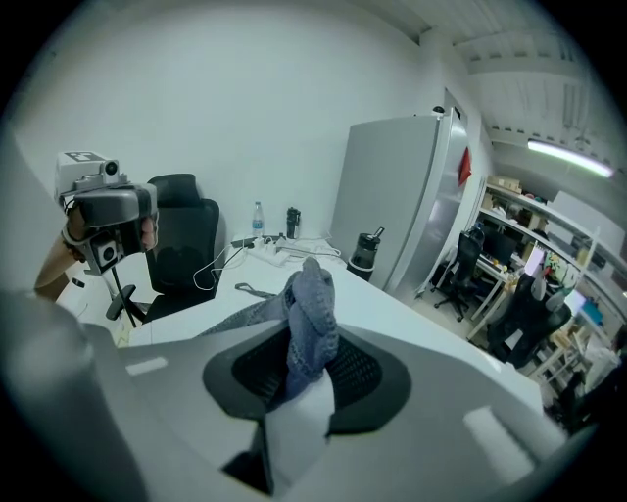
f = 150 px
Question: What distance is point (422,145) from the camera at? Measure in inches.
Answer: ~15.7in

Question: How far does the camera sit from the cloth near (312,317)? Measure in inches.
Answer: ~3.1in

Question: farther from camera: point (438,182) than point (293,208)? Write 1 for yes and 0 for no.
Answer: 0

Question: Determine the additional camera distance of point (314,194) over point (364,246). Measure in inches.
Answer: ~19.2in

